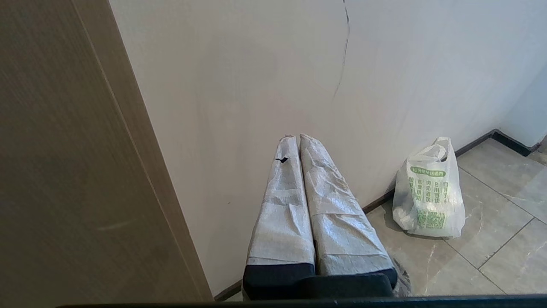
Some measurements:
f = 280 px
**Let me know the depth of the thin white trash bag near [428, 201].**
It's 971 millimetres away.

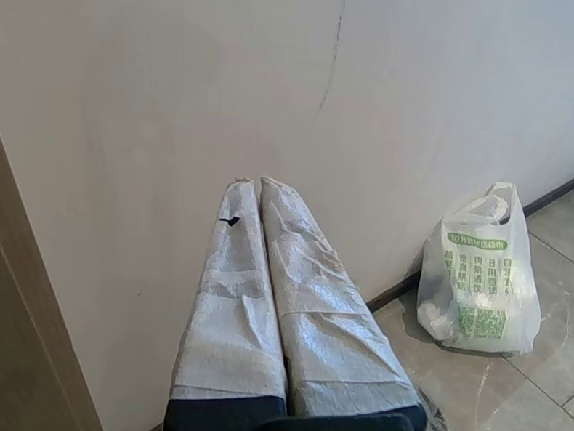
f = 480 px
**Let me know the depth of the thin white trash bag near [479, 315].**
It's 965 millimetres away.

